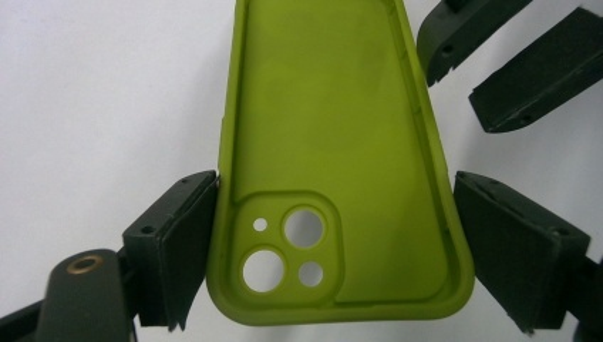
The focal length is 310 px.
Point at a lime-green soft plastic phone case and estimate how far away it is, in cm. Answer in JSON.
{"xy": [332, 156], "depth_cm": 9.7}
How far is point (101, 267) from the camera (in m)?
0.061
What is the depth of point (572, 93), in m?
0.094
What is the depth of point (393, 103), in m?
0.107
